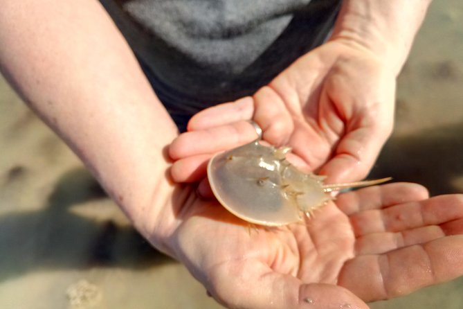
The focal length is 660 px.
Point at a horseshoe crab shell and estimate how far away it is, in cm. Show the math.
Position in the image: (268, 186)
Edges: (207, 174), (389, 179)
Size in pixels = √((389 − 207)² + (179 − 174)²) = 182 px
True size ≈ 12.0 cm
Depth = focal length × true size ÷ size in pixels = 660 × 12.0 ÷ 182 = 43.5 cm
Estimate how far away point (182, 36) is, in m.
0.490
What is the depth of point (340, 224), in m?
0.435
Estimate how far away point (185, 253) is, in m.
0.400
